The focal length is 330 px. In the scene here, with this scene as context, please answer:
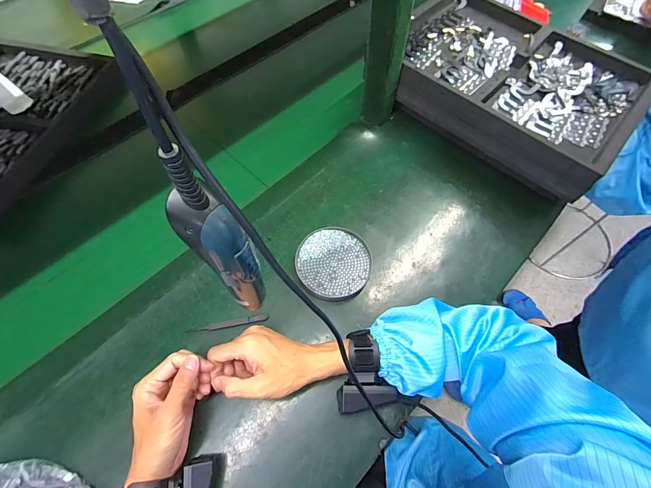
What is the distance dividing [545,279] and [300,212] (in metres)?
1.048

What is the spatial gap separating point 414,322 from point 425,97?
39.7 cm

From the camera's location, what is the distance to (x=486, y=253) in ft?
1.711

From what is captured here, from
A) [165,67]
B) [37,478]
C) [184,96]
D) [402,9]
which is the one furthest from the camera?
[165,67]

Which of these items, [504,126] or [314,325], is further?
[504,126]

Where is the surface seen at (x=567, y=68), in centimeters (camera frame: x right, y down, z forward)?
(44.4, -32.3, 60.8)

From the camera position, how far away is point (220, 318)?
457 millimetres

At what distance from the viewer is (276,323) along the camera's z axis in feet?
1.500

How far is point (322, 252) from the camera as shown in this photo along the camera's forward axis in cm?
50.3

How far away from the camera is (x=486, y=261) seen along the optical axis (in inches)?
20.16

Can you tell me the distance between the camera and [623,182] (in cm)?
90.7

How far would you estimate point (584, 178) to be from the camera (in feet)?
1.564

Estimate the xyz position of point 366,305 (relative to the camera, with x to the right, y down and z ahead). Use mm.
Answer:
(58, 86, 466)

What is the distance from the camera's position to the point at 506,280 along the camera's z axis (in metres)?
0.496

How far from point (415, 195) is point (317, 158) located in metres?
0.189

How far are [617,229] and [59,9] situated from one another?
76.27 inches

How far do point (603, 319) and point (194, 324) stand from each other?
668mm

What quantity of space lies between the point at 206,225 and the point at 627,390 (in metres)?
0.668

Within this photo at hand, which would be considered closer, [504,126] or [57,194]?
[504,126]

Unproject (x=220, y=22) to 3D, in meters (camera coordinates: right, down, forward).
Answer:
(-0.323, -0.685, 1.023)

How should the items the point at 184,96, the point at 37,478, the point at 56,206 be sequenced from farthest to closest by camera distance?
the point at 184,96 > the point at 56,206 > the point at 37,478

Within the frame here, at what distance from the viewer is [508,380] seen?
0.988ft

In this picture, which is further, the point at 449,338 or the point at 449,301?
the point at 449,301
